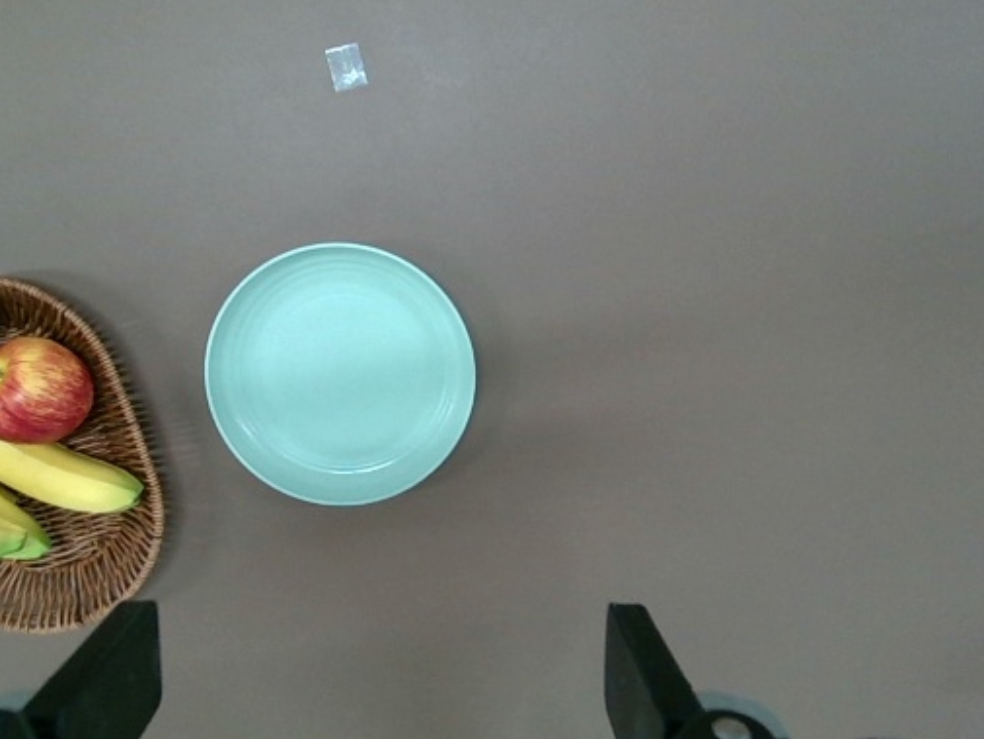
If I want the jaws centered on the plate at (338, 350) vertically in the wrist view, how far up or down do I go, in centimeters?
Just 1.4 centimetres up.

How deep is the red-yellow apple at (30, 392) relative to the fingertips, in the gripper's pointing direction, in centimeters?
Roughly 33.8 centimetres.

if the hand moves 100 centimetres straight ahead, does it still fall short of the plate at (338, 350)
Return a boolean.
false

